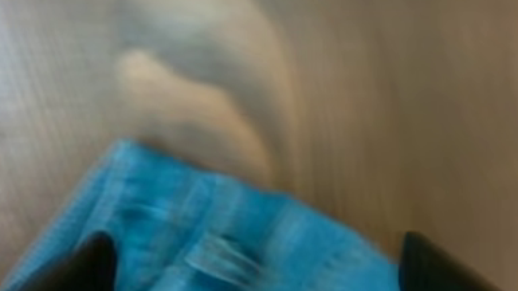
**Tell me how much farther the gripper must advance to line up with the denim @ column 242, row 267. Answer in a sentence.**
The forward distance from the fingertips along the gripper's pointing direction to the denim @ column 242, row 267 is 97 millimetres.

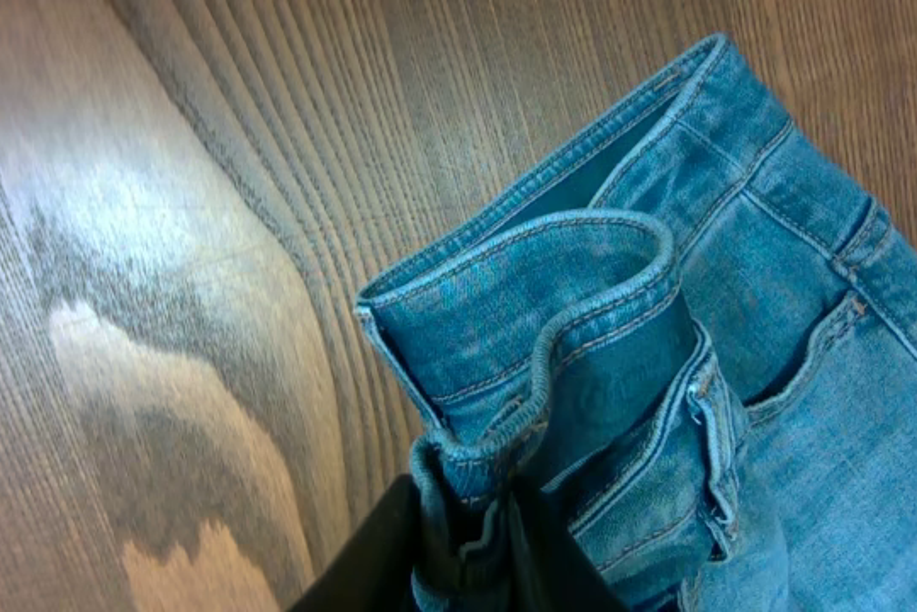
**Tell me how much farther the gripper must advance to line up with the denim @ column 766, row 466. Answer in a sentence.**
The forward distance from the fingertips along the gripper's pointing direction to the denim @ column 766, row 466 is 81 millimetres.

